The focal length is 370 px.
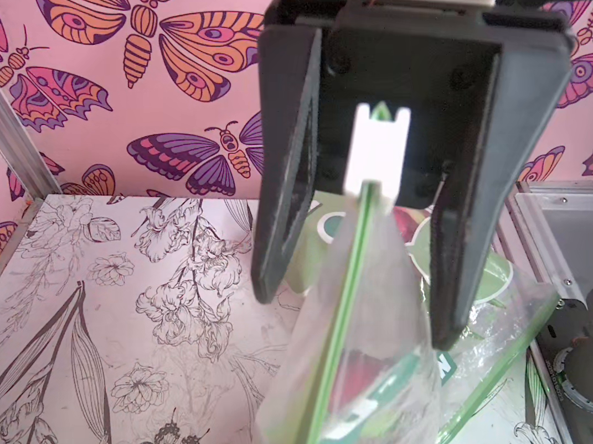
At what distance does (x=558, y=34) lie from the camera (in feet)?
0.387

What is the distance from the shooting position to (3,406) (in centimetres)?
39.6

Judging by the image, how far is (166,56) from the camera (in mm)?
501

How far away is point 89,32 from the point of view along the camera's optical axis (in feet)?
1.588

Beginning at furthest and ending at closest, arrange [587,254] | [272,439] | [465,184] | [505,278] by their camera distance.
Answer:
[587,254] → [505,278] → [465,184] → [272,439]

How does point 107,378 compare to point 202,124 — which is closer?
point 107,378

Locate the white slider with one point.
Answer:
(379, 156)

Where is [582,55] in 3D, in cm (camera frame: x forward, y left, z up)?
(49.3, -35.7, 19.2)

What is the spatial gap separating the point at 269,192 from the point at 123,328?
1.420 feet

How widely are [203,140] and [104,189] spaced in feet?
0.720

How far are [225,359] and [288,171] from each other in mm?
376

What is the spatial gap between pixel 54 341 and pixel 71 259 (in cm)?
12.5

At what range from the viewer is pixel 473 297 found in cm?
9.6

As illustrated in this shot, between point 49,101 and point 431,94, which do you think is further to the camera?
point 49,101

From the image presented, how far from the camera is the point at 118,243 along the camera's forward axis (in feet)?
1.805

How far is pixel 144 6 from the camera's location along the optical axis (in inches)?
18.23

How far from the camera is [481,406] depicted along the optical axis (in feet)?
1.320

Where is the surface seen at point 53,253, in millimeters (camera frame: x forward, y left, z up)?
(536, 356, -45)
